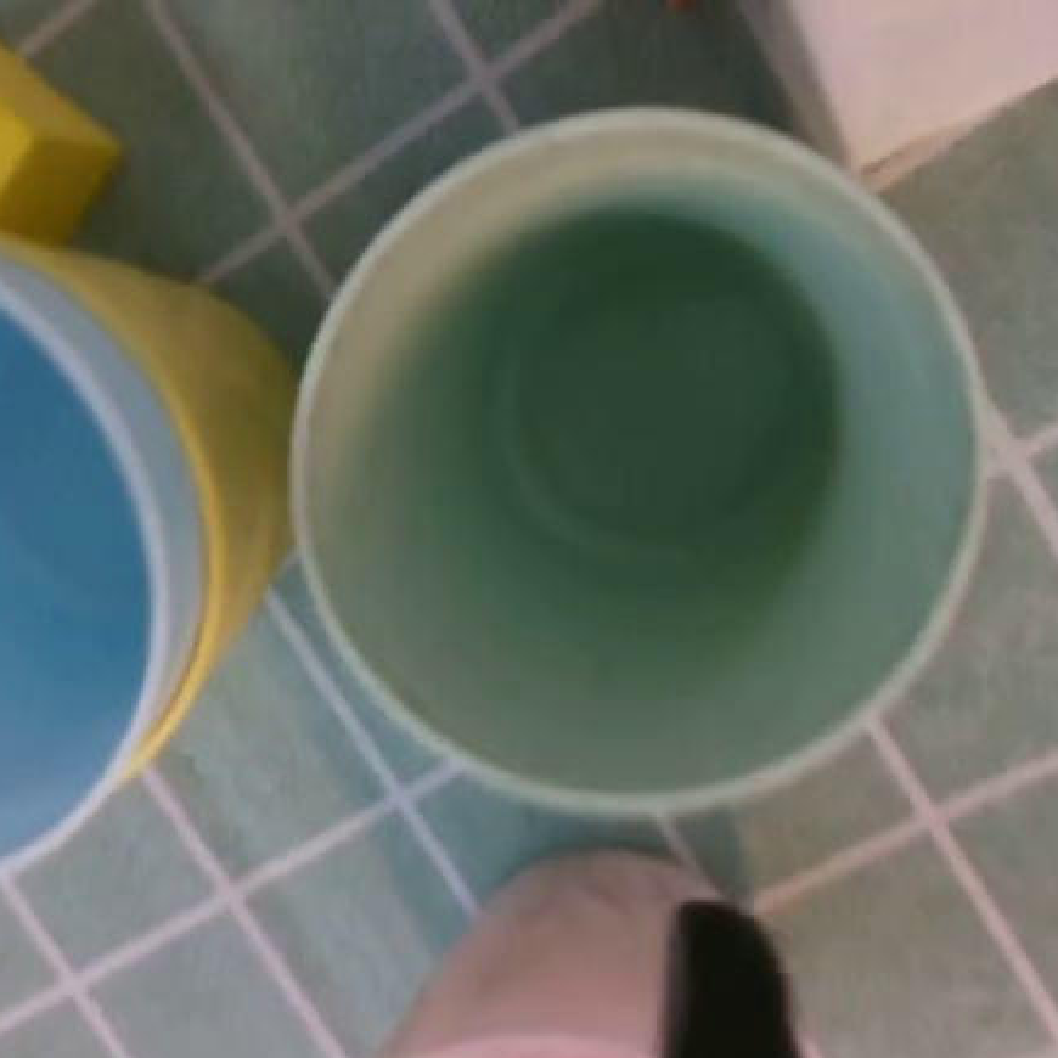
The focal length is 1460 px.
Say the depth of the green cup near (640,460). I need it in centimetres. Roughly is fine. ~25 centimetres.
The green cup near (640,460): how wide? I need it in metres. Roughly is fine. ~0.08 metres.
